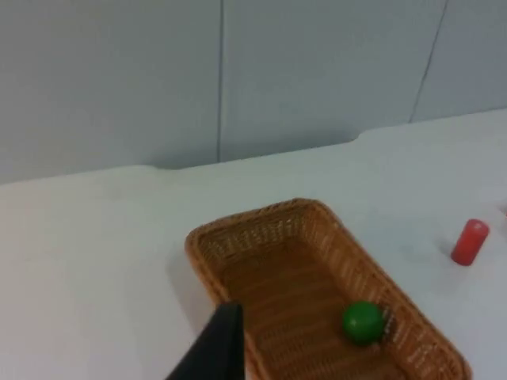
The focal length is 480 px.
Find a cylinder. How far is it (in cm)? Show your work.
Position in the image: (469, 241)
Edge pixels: (458, 264), (481, 221)
Span in the image = sqrt((481 - 458)**2 + (264 - 221)**2) = 49 px
Physical span ~ 6.8 cm
Distance = focal length * physical span / span in the image = 480 * 6.8 / 49 = 66.6 cm
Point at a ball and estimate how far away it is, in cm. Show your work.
Position in the image: (364, 322)
Edge pixels: (342, 323), (385, 323)
Span in the image = 385 - 342 = 43 px
Physical span ~ 4.5 cm
Distance = focal length * physical span / span in the image = 480 * 4.5 / 43 = 50.2 cm
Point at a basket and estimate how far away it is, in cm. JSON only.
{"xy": [261, 214], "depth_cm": 61.8}
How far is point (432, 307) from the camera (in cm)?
59.4
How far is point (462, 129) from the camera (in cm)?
98.9
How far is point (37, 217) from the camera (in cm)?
65.4
